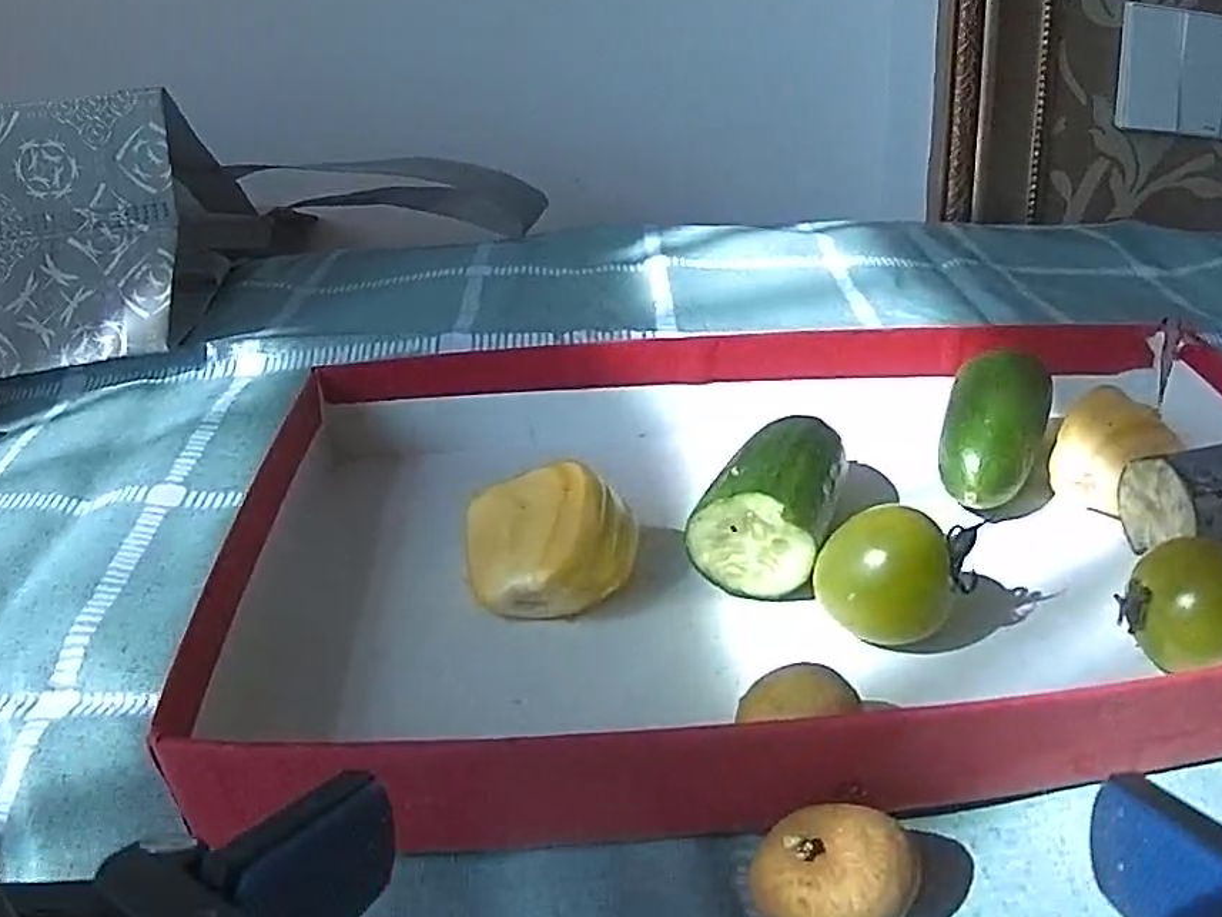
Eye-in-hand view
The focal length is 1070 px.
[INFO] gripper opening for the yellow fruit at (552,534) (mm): 45
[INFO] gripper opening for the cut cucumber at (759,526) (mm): 31
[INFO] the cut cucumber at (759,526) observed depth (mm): 262
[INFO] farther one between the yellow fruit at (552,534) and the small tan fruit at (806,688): yellow fruit
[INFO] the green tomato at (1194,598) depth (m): 0.239
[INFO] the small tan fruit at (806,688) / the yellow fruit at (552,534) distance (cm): 8.2
